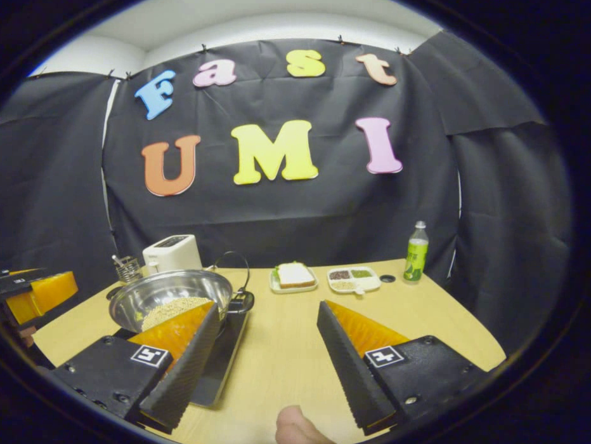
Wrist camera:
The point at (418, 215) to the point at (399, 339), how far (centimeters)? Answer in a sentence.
Measured point to point, the point at (418, 215) and the point at (399, 339) are 95.5 centimeters apart.
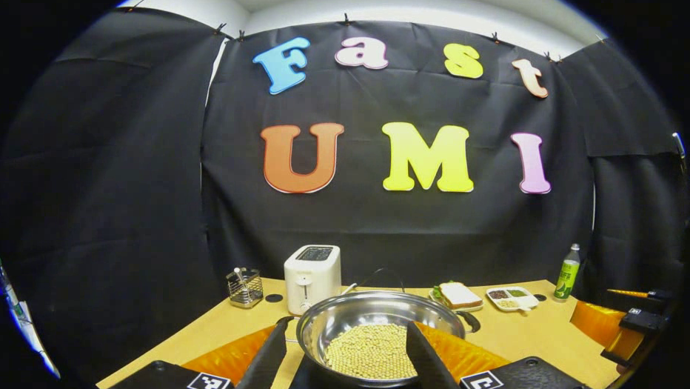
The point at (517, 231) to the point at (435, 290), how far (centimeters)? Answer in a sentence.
Measured point to point, the point at (517, 231) and the point at (435, 290) are 46.3 centimeters apart.
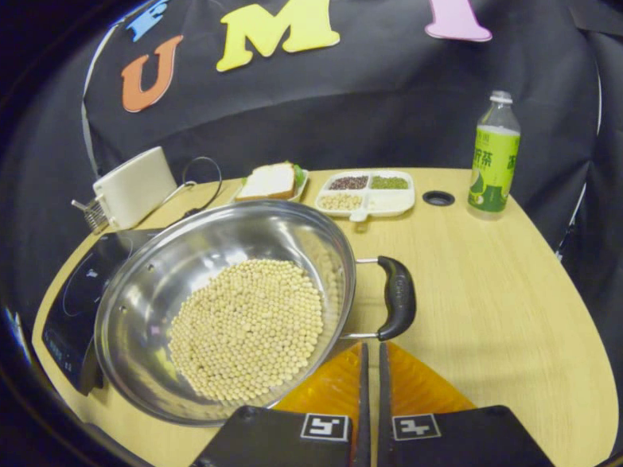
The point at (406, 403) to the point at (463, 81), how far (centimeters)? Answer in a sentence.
Measured point to point, the point at (406, 403) and the point at (463, 81) are 71.7 centimeters apart.
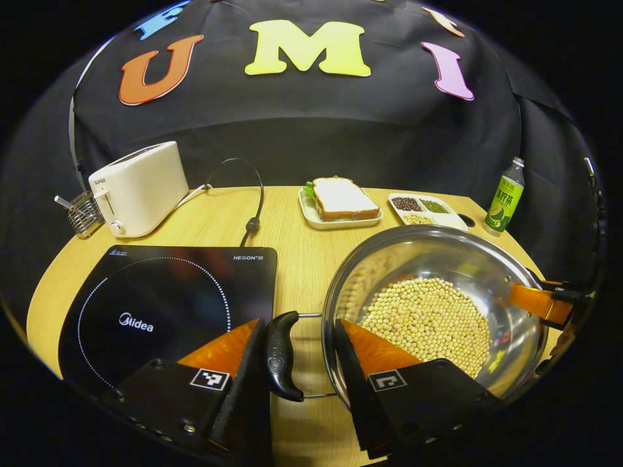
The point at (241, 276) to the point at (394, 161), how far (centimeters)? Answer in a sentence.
Measured point to point, the point at (241, 276) and the point at (394, 161) are 57.9 centimeters apart.
